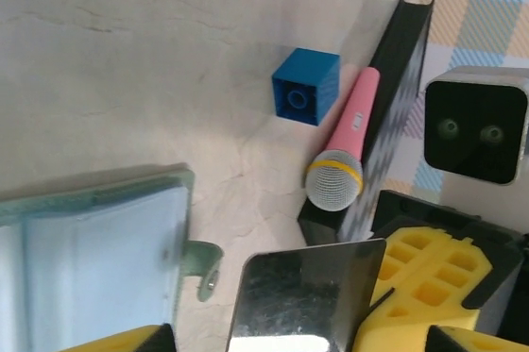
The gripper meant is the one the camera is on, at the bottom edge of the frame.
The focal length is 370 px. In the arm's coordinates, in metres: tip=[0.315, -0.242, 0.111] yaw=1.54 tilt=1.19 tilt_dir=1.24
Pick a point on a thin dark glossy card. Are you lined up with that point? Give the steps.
Thin dark glossy card: at (298, 336)
Where the gripper would land if lowered vertically: (49, 246)
Offset right in the image ≈ 0.003 m
Offset up in the image ≈ -0.002 m
Image right, in the arm's axes = (cos(yaw), sin(yaw)) = (cos(1.54), sin(1.54)) = (0.031, 1.000)
Image up, in the arm's axes = (-sin(yaw), cos(yaw)) = (-1.000, 0.031)
Move = offset right · image right + offset up · image up = 0.003 · (0.031, 1.000) + (-0.002) · (-1.000, 0.031) = (0.002, 0.003) m
Target = tip + move = (0.315, -0.242) + (0.002, 0.003) = (0.317, -0.239) m
Distance to move = √(0.002² + 0.003²) = 0.004 m
Lined up (within 0.02 m)? 0.004 < 0.02, so yes
